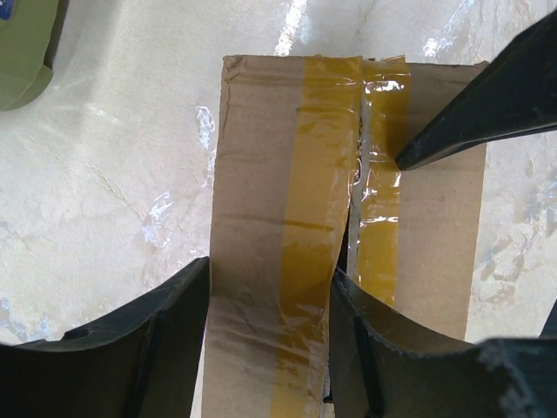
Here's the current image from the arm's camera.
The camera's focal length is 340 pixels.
What's the distance between point x=104, y=332 and point x=477, y=394? (Unit: centimetres)
7.0
Point x=540, y=301: less than 20 cm from camera? (yes/no)
no
From this vantage point, how far off is point x=477, y=394? (Unit: centimetres)
3.9
